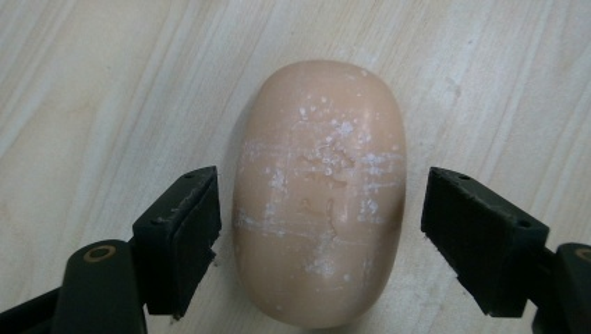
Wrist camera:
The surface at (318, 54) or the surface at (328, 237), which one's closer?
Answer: The surface at (328, 237) is nearer.
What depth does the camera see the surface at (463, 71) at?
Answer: It's roughly 12.4 cm from the lens.
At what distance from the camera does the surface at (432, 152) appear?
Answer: The camera is 12.2 cm from the surface at (432, 152).
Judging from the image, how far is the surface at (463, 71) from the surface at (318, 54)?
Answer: I get 6.0 cm.
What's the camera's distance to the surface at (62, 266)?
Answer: I'd say 11.9 cm.
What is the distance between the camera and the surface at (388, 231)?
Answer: It's 9.8 cm away.
